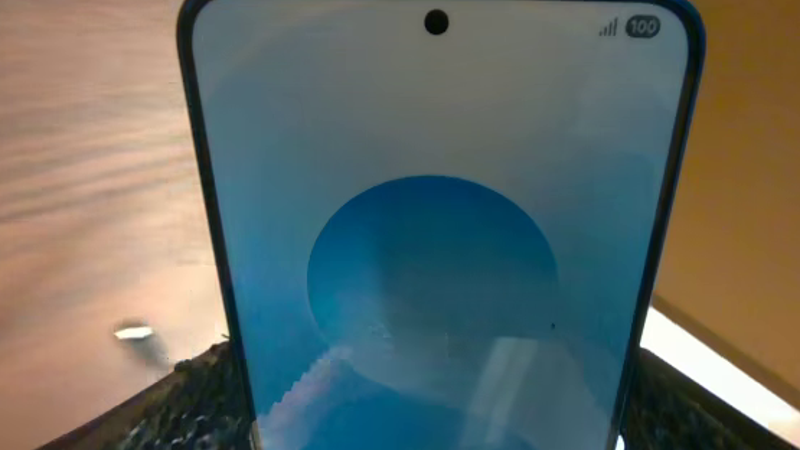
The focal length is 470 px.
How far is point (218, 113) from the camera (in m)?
0.07
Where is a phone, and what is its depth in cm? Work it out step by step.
Pixel: (440, 121)
Edges: (209, 220), (666, 220)
Size in pixels = 666 - 209 = 457 px
Real size ≈ 7.8 cm
Depth = focal length * real size / size in pixels = 470 * 7.8 / 457 = 8.0 cm
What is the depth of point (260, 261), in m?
0.08
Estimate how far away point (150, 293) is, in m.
0.26
